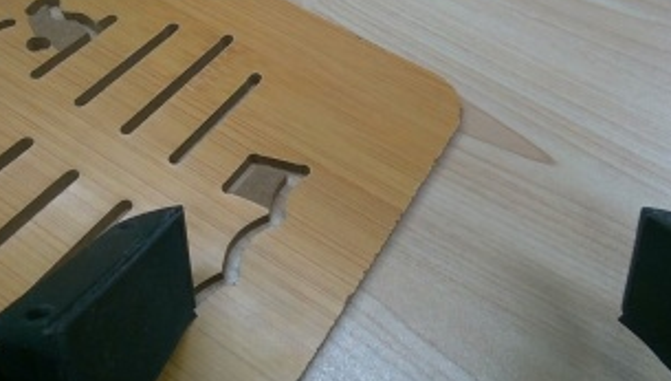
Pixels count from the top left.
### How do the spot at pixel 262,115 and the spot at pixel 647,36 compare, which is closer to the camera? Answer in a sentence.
The spot at pixel 262,115 sits closer.

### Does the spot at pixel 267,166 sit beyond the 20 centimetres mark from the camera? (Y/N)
N.

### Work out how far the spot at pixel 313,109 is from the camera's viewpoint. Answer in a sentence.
I'd say 12.7 centimetres.

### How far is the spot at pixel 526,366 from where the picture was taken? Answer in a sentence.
Its depth is about 9.9 centimetres.

